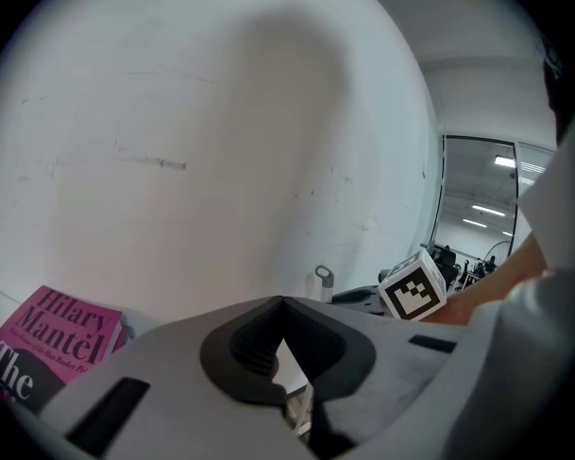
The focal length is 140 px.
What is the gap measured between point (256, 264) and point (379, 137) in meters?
0.402

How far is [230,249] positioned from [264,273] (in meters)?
0.067

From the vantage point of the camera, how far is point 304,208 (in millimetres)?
217

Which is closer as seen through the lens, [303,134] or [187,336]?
[187,336]

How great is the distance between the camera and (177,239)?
0.443 ft

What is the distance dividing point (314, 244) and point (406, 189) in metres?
0.524

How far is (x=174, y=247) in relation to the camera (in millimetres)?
135

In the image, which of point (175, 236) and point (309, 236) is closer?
point (175, 236)

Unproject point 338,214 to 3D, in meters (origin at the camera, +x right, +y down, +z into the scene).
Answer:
(0.098, -0.029, 0.266)

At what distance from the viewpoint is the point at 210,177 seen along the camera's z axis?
0.451 ft

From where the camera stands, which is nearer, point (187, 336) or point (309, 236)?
point (187, 336)

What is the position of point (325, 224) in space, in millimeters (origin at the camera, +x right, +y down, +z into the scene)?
(68, -10, 252)

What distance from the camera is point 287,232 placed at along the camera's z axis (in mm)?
212

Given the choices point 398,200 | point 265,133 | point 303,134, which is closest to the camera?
point 265,133

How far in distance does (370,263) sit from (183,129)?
1.744 feet

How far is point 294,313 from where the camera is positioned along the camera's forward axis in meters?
0.088

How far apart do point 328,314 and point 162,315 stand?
0.701 feet

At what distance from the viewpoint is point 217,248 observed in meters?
0.163

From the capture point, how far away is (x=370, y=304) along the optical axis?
0.183 m

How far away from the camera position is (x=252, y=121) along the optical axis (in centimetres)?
14.2

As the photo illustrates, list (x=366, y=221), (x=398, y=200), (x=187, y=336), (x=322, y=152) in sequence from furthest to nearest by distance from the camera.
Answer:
1. (x=398, y=200)
2. (x=366, y=221)
3. (x=322, y=152)
4. (x=187, y=336)

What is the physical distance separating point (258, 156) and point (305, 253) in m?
0.170

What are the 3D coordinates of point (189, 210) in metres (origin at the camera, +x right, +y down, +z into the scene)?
(-0.106, -0.021, 0.135)
